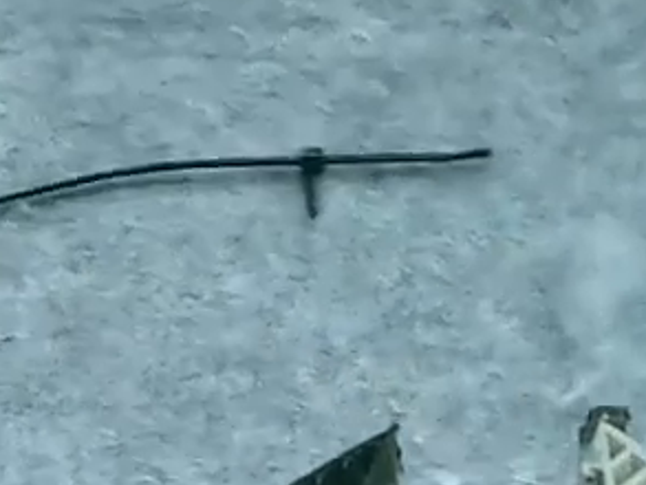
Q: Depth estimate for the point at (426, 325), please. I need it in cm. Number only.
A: 19.4
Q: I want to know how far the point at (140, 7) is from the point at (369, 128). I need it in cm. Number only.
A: 5.0
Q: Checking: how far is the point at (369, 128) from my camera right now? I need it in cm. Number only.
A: 19.2
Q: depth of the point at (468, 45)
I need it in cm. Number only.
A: 18.5
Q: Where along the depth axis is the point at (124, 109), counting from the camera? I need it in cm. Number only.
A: 20.4
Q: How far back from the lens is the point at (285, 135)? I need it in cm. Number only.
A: 19.6
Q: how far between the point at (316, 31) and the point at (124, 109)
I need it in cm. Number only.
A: 4.1
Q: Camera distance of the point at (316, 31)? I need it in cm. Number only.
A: 19.2
